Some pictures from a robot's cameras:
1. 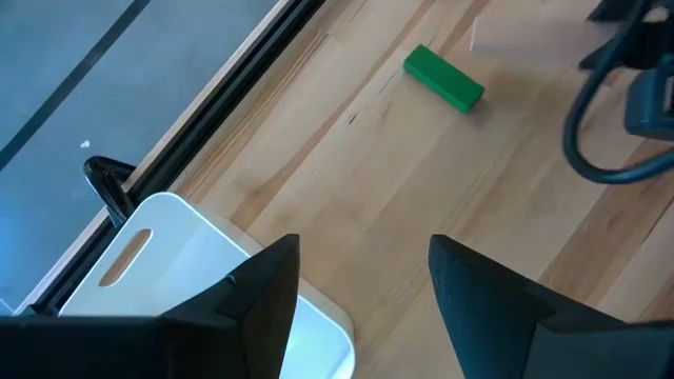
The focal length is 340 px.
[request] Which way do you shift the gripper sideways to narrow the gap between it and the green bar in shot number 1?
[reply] right
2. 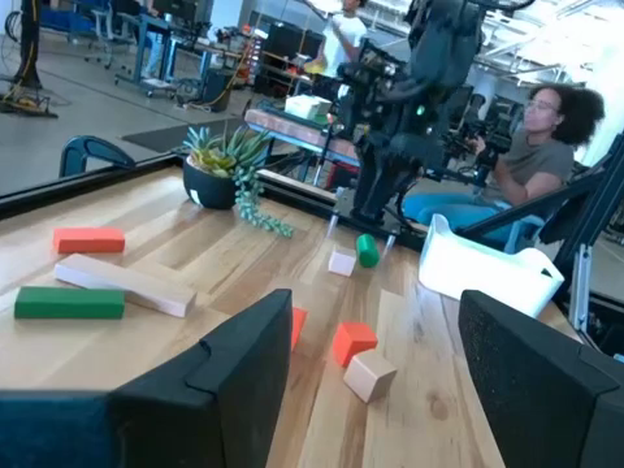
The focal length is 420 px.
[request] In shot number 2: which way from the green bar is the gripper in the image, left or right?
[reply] right
